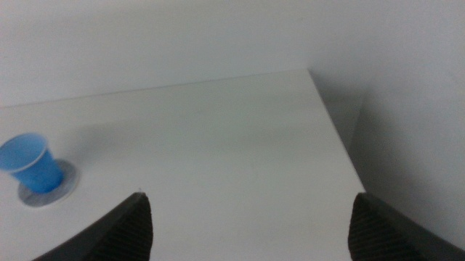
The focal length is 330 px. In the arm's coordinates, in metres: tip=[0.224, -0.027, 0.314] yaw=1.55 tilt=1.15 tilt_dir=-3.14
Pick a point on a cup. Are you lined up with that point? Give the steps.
Cup: pixel (30, 163)
Spot straight below the gripper: below the picture
Gap right in the picture ≈ -0.302 m
Gap up in the picture ≈ 0.235 m
Picture right, in the arm's axes = (cos(yaw), sin(yaw)) = (cos(1.55), sin(1.55)) = (0.021, 1.000)
Picture up, in the arm's axes = (-sin(yaw), cos(yaw)) = (-1.000, 0.021)
Move = gap right × picture right + gap up × picture up = -0.302 × (0.021, 1.000) + 0.235 × (-1.000, 0.021) = (-0.241, -0.297) m
Target = tip + move = (0.224, -0.027) + (-0.241, -0.297) = (-0.017, -0.324) m
Distance to move = √((-0.241)² + (-0.297)²) = 0.382 m
Lined up (within 0.02 m)? 0.382 ≥ 0.02, so no
